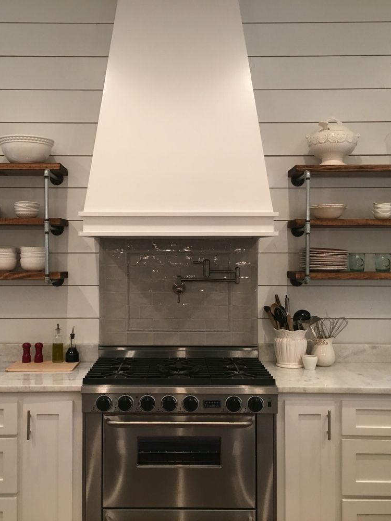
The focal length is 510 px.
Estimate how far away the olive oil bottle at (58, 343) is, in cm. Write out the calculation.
Endpoints: (57, 323), (57, 363)
Physical size ≈ 22.0 cm
Size in the image = 363 − 323 = 40 px
Distance = focal length × physical size / size in the image = 510 × 22.0 / 40 = 280.5 cm
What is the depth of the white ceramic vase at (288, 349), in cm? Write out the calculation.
Endpoints: (289, 330), (289, 368)
Physical size ≈ 20.5 cm
Size in the image = 368 − 330 = 38 px
Distance = focal length × physical size / size in the image = 510 × 20.5 / 38 = 275.1 cm
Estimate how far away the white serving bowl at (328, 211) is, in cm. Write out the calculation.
Endpoints: (309, 208), (346, 208)
Physical size ≈ 19.5 cm
Size in the image = 346 − 309 = 37 px
Distance = focal length × physical size / size in the image = 510 × 19.5 / 37 = 268.8 cm
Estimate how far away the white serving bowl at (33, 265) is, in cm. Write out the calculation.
Endpoints: (20, 264), (45, 265)
Physical size ≈ 13.5 cm
Size in the image = √((45 − 20)² + (265 − 264)²) = 25 px
Distance = focal length × physical size / size in the image = 510 × 13.5 / 25 = 275.4 cm
